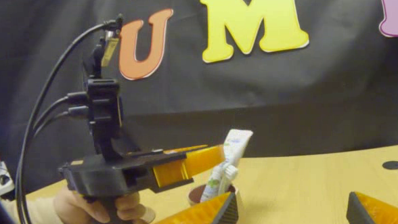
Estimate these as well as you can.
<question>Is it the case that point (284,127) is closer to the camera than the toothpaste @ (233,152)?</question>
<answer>nope</answer>
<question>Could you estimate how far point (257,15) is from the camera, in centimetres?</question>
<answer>about 59.2 centimetres</answer>
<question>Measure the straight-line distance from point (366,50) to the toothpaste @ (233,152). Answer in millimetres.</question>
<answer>about 455 millimetres</answer>
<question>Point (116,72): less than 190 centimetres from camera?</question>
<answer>yep</answer>
